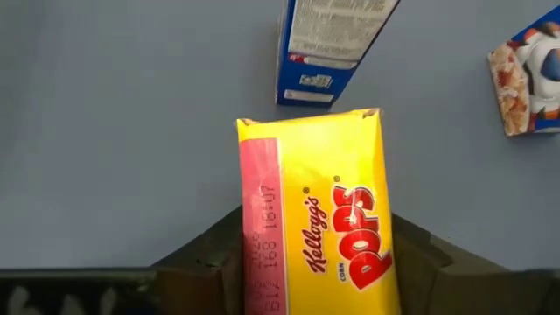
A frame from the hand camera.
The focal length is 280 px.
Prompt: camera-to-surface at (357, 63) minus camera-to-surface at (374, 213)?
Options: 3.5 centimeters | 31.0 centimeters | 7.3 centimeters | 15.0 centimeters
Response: 7.3 centimeters

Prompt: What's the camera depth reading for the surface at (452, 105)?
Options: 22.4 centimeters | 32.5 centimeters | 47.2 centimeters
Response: 22.4 centimeters

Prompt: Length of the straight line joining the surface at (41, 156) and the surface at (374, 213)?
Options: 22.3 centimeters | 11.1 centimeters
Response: 22.3 centimeters

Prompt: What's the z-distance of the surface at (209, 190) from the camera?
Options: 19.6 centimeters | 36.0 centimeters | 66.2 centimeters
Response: 19.6 centimeters

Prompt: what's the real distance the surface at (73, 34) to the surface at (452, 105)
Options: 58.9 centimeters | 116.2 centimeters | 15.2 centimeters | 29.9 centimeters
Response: 29.9 centimeters

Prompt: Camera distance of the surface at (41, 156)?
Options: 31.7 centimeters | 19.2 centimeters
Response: 19.2 centimeters

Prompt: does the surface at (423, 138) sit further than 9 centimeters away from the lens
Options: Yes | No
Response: Yes

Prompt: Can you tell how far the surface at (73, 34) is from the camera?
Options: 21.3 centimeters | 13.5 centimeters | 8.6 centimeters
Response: 21.3 centimeters

